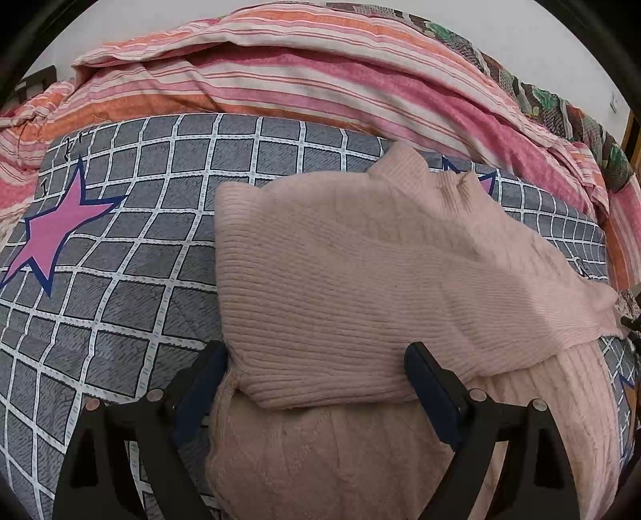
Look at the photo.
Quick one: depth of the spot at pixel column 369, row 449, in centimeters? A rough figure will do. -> 8 centimeters
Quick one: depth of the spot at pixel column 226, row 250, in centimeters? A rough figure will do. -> 12 centimeters
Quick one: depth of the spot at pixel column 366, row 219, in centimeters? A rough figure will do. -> 17 centimeters
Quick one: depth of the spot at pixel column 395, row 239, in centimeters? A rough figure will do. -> 17 centimeters
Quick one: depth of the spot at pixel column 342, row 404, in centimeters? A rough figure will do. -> 10 centimeters
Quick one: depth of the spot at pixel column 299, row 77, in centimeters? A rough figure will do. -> 19 centimeters
